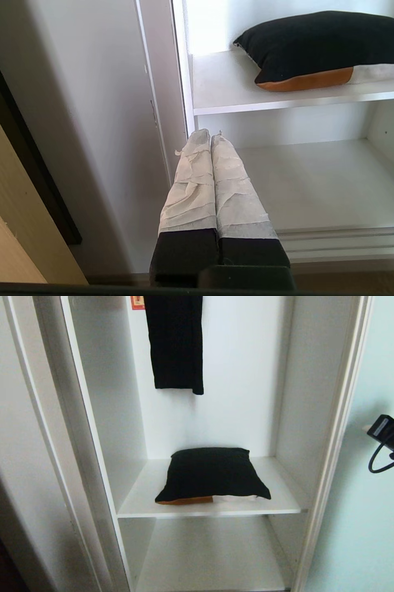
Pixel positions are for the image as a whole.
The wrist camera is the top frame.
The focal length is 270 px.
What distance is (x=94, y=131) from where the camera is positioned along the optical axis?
0.42 metres

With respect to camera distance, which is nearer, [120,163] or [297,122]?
[120,163]

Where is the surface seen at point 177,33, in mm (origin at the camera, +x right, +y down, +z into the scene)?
(-25, -145, 337)

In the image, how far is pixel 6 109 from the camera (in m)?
0.39

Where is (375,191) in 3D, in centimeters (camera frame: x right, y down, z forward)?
(61.8, 15.1, 95.0)

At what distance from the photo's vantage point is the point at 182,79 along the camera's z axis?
1.212 feet

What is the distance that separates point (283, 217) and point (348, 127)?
1.532 feet

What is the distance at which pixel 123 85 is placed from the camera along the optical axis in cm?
37.9

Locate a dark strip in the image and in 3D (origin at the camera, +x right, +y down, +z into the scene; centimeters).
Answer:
[7,119], at (-29.0, -4.3, 39.1)

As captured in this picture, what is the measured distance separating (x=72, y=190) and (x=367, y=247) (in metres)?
0.88

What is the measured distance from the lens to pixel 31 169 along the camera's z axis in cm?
45.1

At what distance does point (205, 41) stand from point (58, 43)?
67.9 cm

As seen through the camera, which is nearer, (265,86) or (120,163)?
(120,163)

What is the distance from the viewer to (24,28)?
1.081 ft

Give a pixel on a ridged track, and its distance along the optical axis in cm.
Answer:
(362,238), 86.6 cm

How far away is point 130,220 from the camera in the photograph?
0.57m

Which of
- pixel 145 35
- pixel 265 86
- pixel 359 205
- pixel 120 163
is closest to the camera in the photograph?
pixel 145 35

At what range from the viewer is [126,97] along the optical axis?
390 millimetres

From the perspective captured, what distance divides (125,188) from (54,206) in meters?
0.15
